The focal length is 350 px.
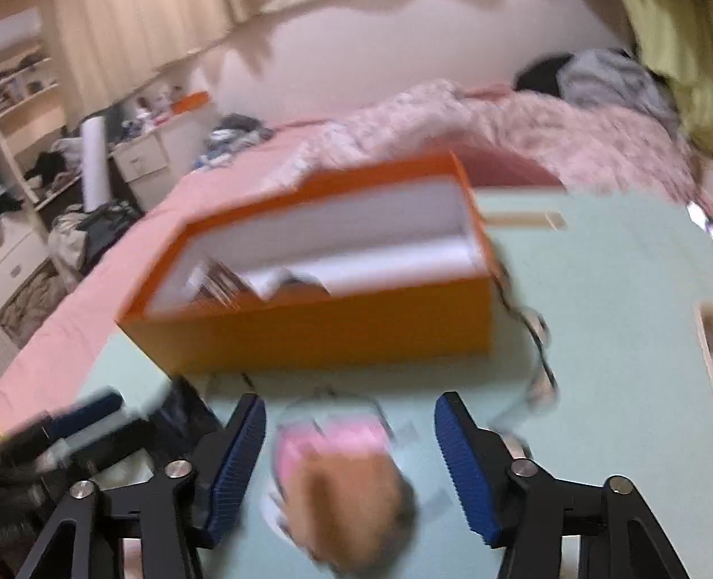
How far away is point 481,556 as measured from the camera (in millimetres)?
109

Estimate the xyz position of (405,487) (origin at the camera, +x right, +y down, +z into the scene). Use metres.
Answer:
(0.023, 0.093, 0.144)

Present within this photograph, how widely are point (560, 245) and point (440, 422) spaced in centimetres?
19.6

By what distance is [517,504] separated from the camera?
0.061 metres

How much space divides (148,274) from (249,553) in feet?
0.692

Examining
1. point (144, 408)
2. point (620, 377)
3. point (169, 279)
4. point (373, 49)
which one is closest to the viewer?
point (620, 377)

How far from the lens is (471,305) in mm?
157

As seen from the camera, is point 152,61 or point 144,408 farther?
point 152,61

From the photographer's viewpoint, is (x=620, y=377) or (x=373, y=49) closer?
(x=620, y=377)

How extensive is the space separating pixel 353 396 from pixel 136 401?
185mm

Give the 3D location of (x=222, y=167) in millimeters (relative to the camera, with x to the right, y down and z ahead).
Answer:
(-552, -514, 1318)

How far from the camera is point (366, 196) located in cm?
26.5

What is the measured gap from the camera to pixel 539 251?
0.765ft

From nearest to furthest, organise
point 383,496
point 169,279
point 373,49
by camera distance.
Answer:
1. point 383,496
2. point 169,279
3. point 373,49

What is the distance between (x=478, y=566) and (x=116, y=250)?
4.159 ft

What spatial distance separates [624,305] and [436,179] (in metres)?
0.156

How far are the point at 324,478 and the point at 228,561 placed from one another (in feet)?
0.264

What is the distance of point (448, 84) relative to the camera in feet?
3.276

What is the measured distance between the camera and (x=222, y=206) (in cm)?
96.2

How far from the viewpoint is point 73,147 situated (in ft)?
4.873

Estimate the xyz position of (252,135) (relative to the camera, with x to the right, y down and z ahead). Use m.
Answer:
(-0.458, -0.692, 1.399)

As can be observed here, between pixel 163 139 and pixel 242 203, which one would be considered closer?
pixel 242 203

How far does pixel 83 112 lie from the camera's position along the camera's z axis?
1412mm
